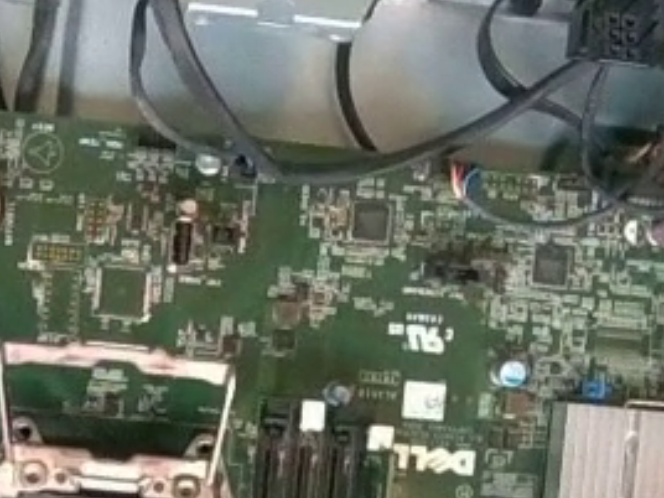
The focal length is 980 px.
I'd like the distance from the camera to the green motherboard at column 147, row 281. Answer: around 30.3 centimeters
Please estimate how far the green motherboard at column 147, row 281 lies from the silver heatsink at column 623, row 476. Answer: around 16.0 centimeters
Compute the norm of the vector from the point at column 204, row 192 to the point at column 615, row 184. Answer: around 12.9 centimeters
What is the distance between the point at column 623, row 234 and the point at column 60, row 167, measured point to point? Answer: around 18.0 centimeters
